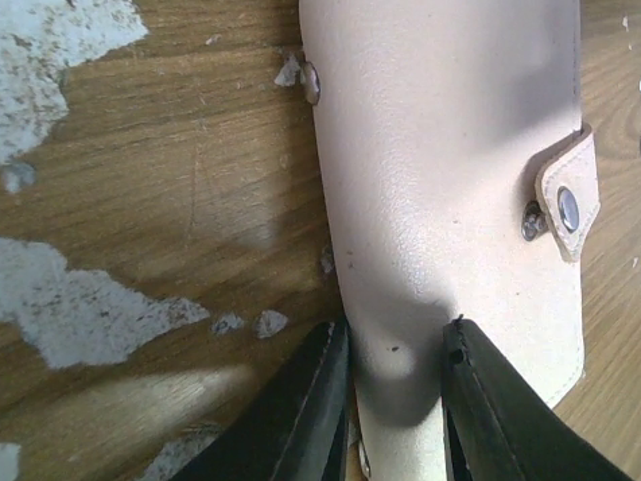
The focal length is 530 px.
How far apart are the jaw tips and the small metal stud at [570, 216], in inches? It's 1.9 inches.
